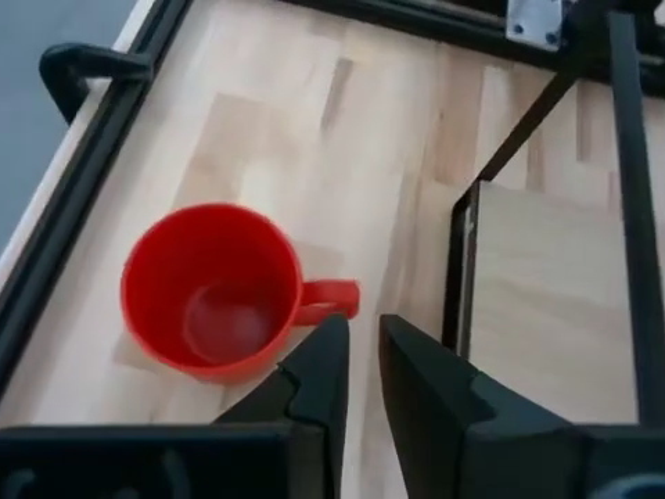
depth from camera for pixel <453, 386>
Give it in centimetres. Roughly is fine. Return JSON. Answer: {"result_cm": 7}
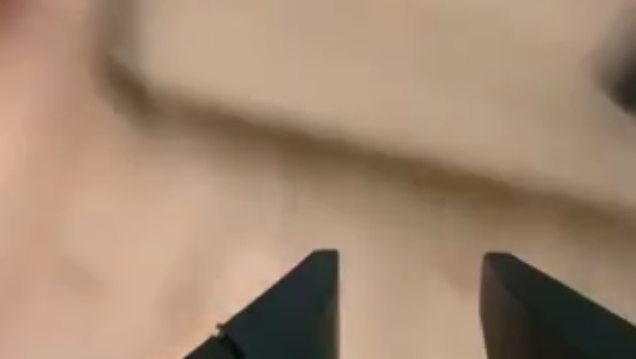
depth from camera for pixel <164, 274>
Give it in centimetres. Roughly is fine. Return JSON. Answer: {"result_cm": 41}
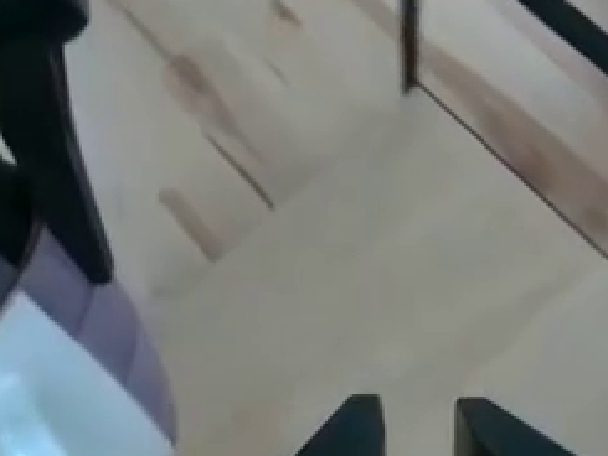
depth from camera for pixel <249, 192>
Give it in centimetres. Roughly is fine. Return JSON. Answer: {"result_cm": 46}
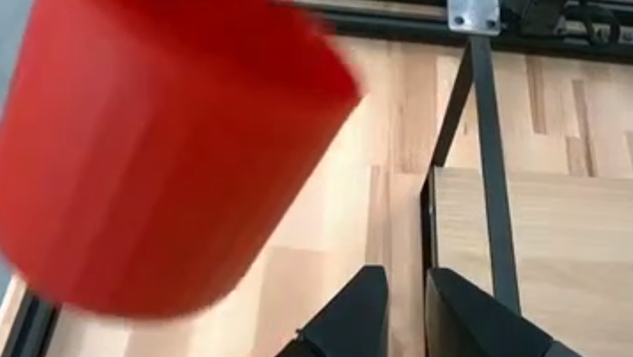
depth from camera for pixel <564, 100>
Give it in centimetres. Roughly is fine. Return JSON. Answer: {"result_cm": 53}
